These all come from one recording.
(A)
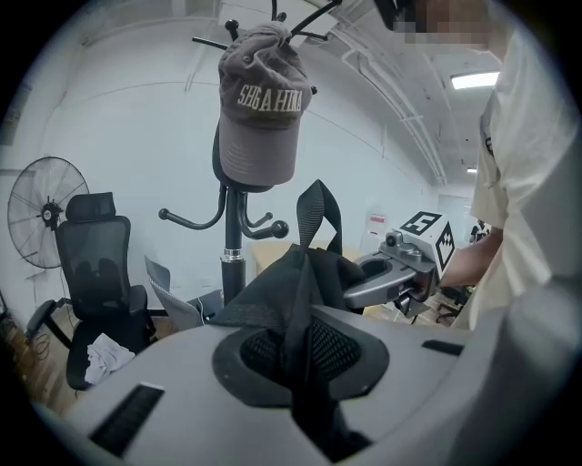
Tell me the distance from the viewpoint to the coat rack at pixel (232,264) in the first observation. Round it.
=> 24 cm
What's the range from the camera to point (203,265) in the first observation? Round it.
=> 105 cm
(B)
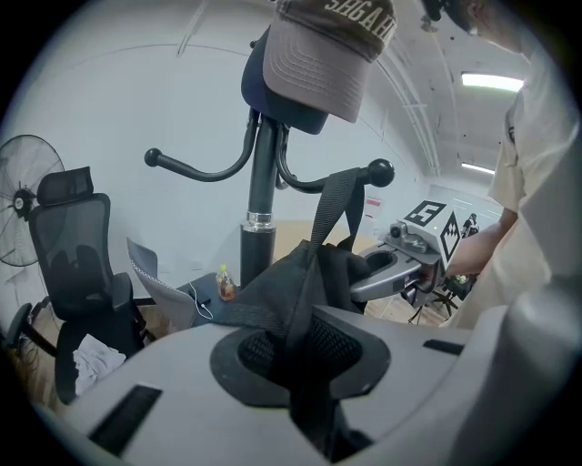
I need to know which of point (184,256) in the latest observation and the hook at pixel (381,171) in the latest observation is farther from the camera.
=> point (184,256) in the latest observation
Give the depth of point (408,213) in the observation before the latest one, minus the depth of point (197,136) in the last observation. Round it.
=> 184 cm
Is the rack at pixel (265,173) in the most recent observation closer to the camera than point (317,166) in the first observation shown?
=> yes
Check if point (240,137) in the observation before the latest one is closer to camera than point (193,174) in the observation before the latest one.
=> yes
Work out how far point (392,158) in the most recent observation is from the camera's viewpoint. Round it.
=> 194 cm
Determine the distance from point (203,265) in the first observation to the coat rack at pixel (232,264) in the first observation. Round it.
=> 107 cm
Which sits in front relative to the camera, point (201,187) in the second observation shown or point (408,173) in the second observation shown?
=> point (201,187) in the second observation shown
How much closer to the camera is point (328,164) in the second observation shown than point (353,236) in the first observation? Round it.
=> 47 cm
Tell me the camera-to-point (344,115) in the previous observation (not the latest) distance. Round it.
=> 133 cm
